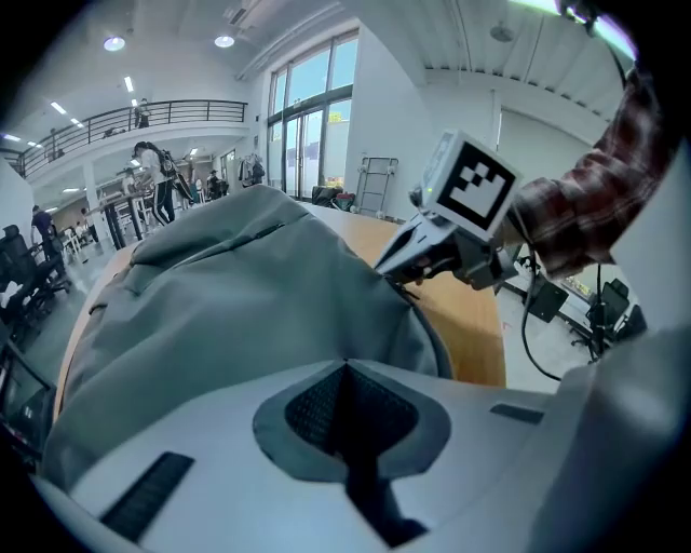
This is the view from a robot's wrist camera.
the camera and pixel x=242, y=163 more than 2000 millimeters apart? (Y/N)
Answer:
Y
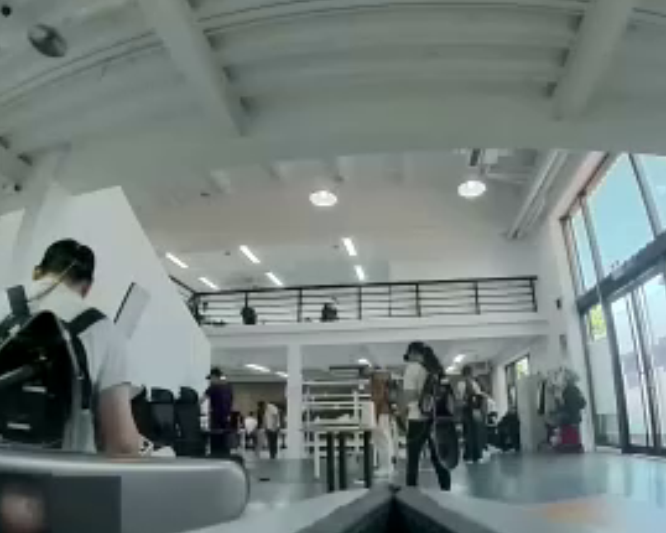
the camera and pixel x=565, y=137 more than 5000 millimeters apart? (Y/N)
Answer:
N
